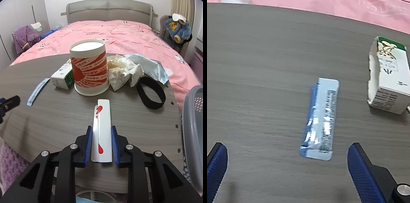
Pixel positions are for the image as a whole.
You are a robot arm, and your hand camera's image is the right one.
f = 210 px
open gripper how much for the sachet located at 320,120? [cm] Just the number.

2.2

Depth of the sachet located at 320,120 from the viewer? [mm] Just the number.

167

